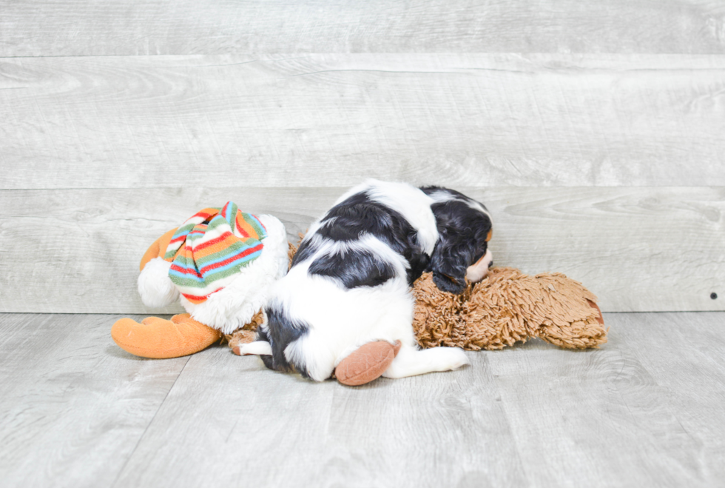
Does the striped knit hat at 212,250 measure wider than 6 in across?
No.
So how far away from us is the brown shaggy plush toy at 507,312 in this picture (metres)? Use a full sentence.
The range from the camera to the brown shaggy plush toy at 507,312 is 0.715 m.
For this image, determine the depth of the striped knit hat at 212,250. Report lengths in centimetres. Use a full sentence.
Looking through the camera, the striped knit hat at 212,250 is about 70.7 cm away.
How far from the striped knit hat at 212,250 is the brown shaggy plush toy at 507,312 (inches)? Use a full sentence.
distance from the brown shaggy plush toy at 507,312 to the striped knit hat at 212,250 is roughly 10.8 in
